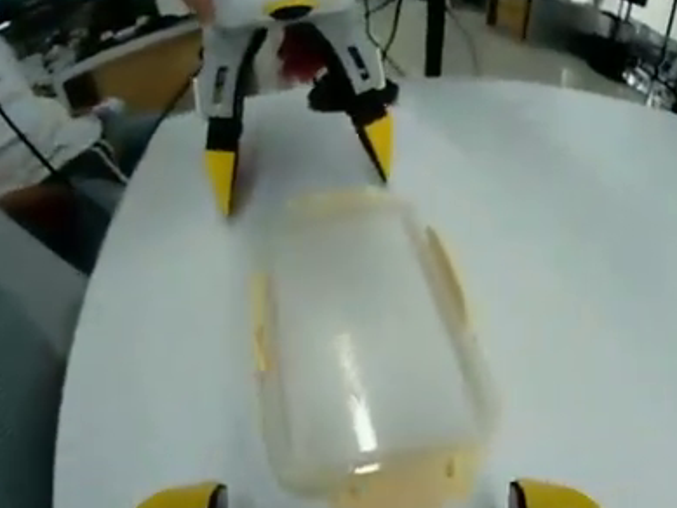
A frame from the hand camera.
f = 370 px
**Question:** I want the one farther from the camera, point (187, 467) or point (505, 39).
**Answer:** point (505, 39)

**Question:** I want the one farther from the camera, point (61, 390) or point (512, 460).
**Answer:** point (61, 390)

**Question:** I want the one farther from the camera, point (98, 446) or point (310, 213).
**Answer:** point (310, 213)

